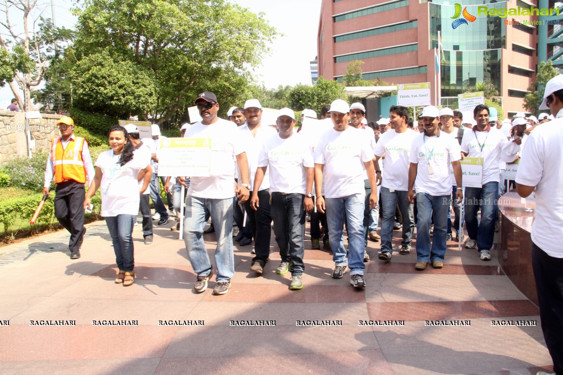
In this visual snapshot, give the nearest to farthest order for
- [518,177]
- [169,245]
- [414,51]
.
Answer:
[518,177] → [169,245] → [414,51]

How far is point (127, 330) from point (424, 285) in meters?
3.06

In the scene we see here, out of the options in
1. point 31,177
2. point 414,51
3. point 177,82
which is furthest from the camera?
point 414,51

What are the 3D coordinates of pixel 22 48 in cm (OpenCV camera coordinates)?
(-1266, -677, 2080)

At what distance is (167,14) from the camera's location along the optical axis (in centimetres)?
2153

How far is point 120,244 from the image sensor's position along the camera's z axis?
491 centimetres

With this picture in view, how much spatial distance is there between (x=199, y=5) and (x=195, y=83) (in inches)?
185

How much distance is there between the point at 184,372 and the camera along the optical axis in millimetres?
2955

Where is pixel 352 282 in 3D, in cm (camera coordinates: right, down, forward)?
(76, 101, 453)

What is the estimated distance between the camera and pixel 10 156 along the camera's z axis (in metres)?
14.9

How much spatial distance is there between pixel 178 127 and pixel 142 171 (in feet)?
80.4

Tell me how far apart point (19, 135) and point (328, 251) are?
1406 cm

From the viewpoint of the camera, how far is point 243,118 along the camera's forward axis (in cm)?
703

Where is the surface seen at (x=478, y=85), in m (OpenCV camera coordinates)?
(23.40, -12.10, 50.50)

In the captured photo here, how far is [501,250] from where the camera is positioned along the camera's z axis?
209 inches

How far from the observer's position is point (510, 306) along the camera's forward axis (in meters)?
4.04

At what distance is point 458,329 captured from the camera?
3.54m

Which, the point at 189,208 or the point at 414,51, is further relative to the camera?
the point at 414,51

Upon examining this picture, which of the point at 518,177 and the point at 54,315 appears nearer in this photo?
the point at 518,177

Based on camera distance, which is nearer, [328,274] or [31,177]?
[328,274]

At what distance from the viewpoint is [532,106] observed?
56.6 m

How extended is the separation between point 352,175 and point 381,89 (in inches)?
1474

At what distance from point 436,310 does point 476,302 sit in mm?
494
